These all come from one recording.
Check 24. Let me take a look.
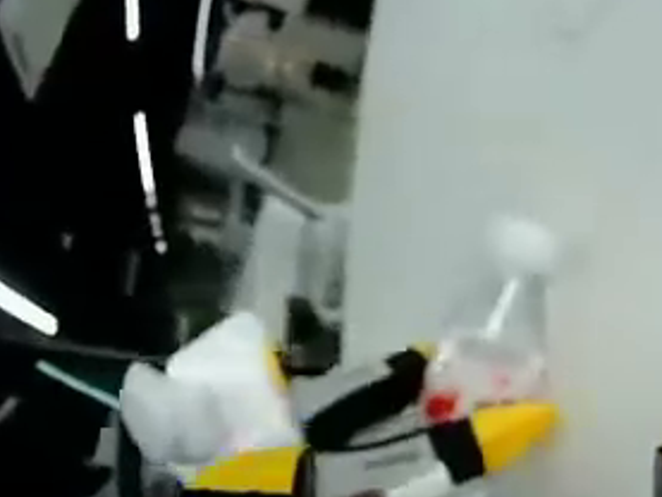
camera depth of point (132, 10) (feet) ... 12.1
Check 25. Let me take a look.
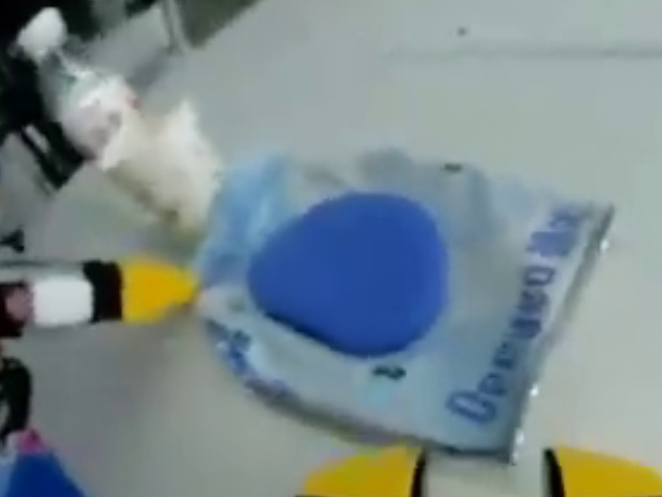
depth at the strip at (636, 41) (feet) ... 0.8
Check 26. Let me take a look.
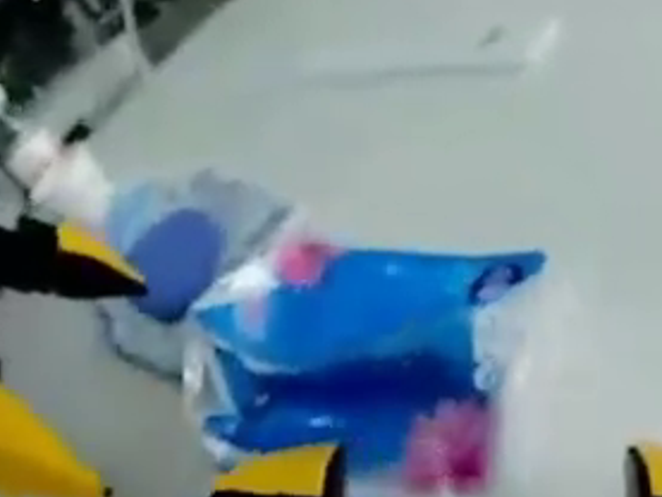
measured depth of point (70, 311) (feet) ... 1.3
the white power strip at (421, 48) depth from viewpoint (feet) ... 1.1
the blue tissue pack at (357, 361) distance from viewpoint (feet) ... 0.5
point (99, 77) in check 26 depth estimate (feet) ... 6.3
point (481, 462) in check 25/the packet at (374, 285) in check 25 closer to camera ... point (481, 462) in check 25
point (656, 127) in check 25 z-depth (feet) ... 0.6
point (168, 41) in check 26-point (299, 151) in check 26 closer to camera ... point (299, 151) in check 26
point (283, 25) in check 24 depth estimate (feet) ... 11.8
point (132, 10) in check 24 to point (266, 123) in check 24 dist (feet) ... 5.1
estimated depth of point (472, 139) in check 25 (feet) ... 0.8
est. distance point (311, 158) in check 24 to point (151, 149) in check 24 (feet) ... 4.7
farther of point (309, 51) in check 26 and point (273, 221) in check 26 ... point (309, 51) in check 26
